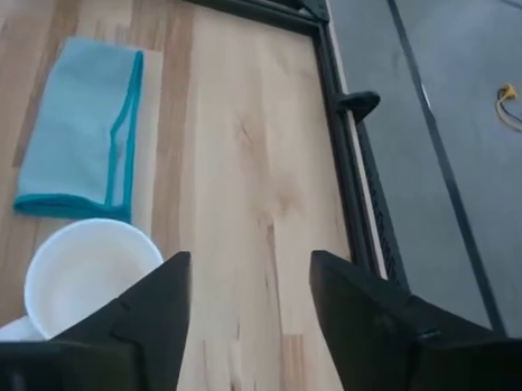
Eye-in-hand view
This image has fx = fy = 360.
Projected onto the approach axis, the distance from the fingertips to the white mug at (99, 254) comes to 13.1 cm.
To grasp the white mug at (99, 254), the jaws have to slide left.
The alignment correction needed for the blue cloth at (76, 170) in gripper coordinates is 13.8 cm to the left and 3.4 cm down.
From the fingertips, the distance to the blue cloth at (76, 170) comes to 26.4 cm.
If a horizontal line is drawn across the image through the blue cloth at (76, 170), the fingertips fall below it.
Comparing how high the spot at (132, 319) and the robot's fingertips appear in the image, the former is lower.
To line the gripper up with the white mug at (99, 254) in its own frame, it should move 9.4 cm to the left and 7.0 cm down.
